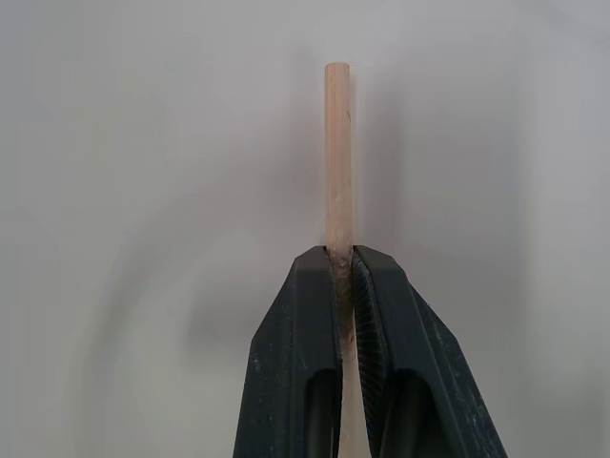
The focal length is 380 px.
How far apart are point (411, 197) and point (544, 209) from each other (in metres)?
0.04

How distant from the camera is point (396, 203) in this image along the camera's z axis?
106mm

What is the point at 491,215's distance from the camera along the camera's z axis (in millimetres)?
109

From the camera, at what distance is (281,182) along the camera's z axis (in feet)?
0.35

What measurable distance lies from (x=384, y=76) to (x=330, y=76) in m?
0.02

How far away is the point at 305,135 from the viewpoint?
0.354 ft

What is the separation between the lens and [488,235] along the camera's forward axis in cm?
10.8

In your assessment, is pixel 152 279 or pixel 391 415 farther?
pixel 152 279

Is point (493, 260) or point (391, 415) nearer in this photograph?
point (391, 415)

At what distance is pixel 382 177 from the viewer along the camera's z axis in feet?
0.35

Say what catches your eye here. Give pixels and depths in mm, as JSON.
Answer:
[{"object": "stick", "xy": [338, 154], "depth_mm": 99}]

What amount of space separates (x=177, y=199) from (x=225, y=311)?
0.03 meters

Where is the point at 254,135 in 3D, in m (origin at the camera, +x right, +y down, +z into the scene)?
(-0.015, -0.027, 0.108)

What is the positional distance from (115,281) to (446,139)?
103 millimetres

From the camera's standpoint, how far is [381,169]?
0.11m

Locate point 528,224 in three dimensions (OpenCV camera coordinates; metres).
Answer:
(0.065, -0.002, 0.109)

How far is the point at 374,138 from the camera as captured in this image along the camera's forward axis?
0.11 meters

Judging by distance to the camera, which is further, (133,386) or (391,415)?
(133,386)
